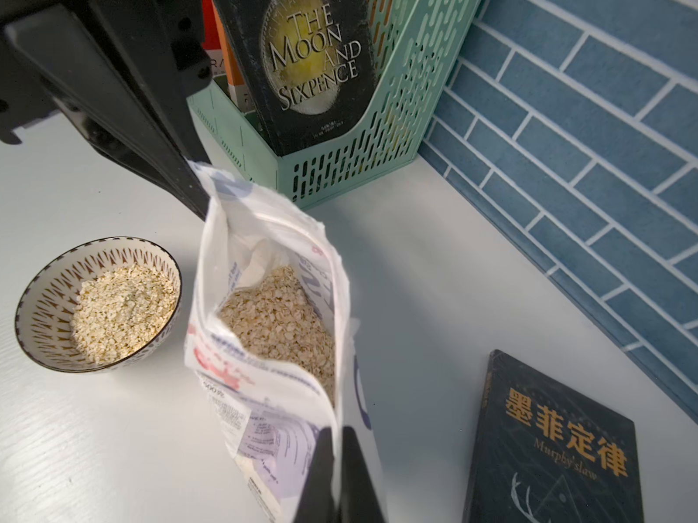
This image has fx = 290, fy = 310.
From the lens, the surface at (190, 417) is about 244 millimetres away.
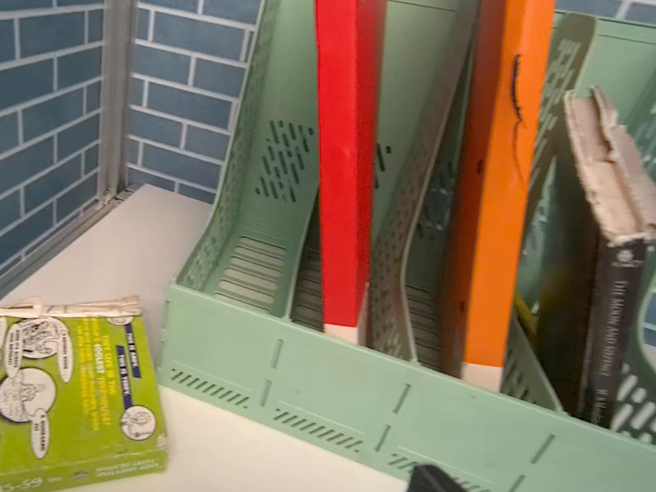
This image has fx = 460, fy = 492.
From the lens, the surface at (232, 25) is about 527 millimetres away.
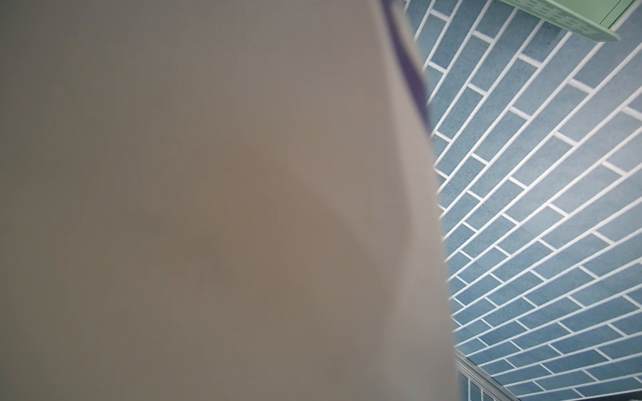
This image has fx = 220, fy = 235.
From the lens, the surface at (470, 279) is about 628 millimetres away.
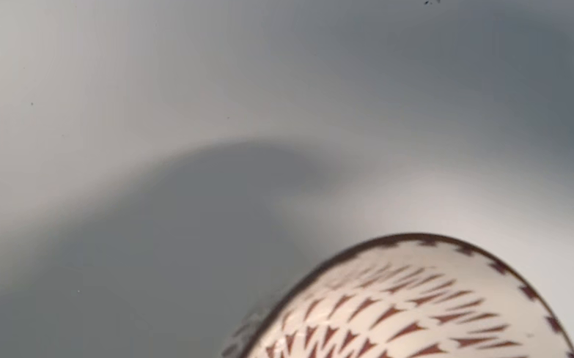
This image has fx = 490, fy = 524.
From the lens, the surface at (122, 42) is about 167 millimetres away.
